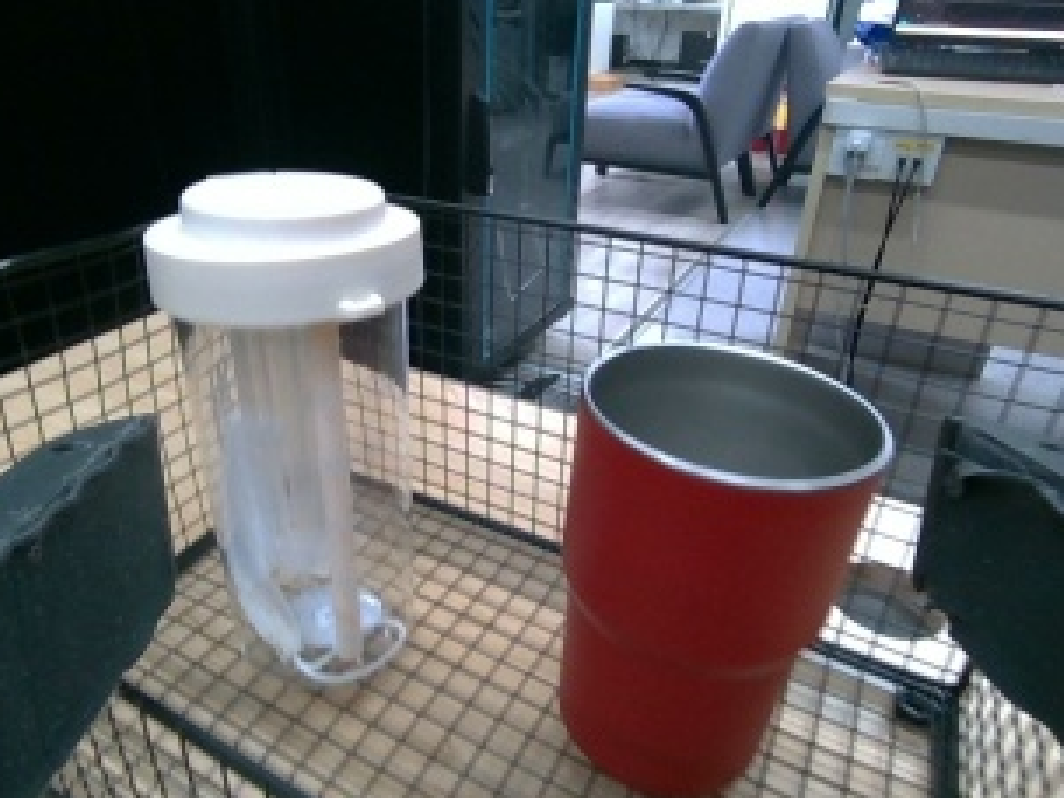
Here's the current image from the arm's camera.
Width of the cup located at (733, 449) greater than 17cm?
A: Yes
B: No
B: No
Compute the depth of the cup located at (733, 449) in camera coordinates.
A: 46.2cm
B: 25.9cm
B: 25.9cm
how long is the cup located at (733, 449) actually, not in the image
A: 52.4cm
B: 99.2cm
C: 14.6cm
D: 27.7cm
C: 14.6cm
